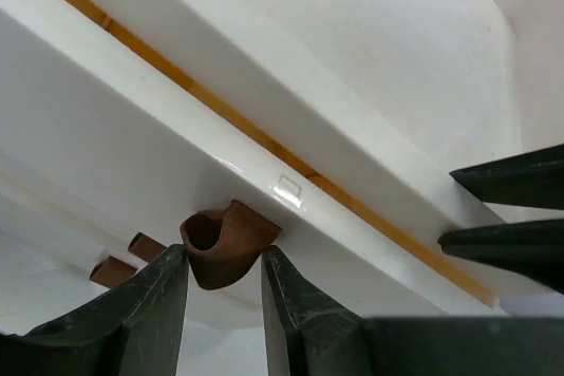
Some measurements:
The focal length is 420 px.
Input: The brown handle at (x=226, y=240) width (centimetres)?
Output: 3.0
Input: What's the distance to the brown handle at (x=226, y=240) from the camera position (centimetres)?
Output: 13.1
